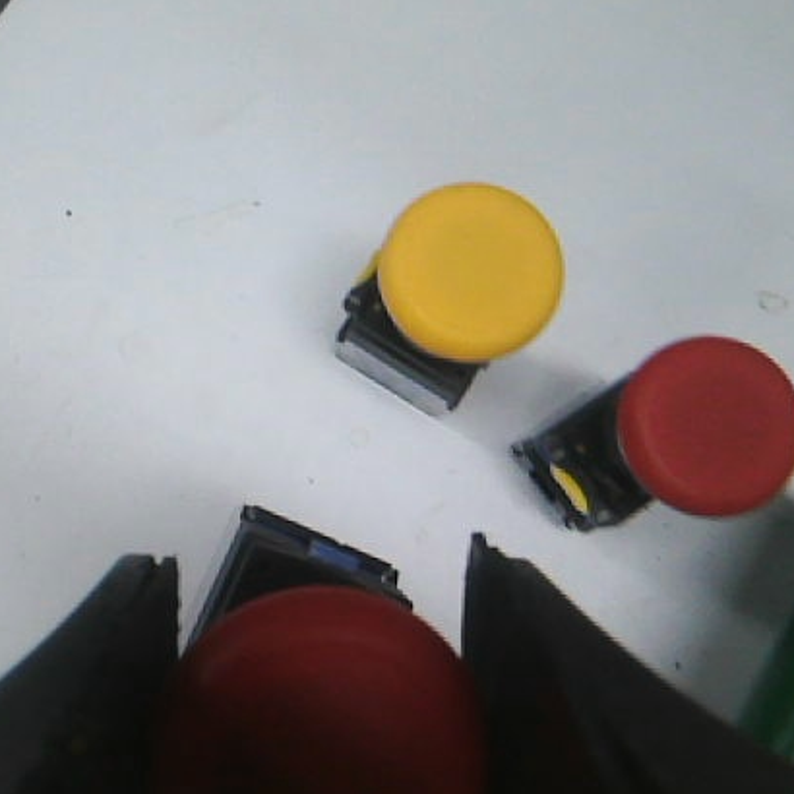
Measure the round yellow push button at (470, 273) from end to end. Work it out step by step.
Actual span: about 3.8 cm
Opposite edges: (378, 273), (562, 273)
Span in the image = 562 - 378 = 184 px
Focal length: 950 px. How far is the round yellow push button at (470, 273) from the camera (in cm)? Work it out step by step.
Depth = focal length * actual span / span in the image = 950 * 3.8 / 184 = 19.6 cm
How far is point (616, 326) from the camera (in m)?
0.273
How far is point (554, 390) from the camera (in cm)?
26.9
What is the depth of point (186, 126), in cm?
27.2
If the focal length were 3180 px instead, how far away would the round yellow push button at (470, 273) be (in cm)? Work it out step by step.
Depth = focal length * actual span / span in the image = 3180 * 3.8 / 184 = 65.7 cm
